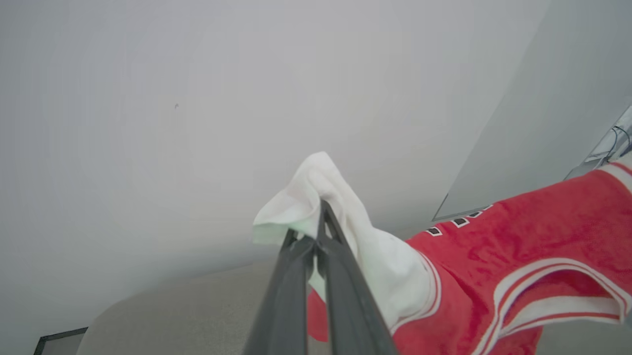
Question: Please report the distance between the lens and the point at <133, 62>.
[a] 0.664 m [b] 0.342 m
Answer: b

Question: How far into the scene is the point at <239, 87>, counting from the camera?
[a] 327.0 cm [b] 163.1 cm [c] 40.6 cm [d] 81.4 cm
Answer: c

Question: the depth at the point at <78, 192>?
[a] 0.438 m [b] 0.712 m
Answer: a

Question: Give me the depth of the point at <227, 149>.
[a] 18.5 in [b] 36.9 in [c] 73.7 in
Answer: a

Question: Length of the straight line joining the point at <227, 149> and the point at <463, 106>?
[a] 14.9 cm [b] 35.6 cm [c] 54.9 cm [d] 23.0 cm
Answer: c

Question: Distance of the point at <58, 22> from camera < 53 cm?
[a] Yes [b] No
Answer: a

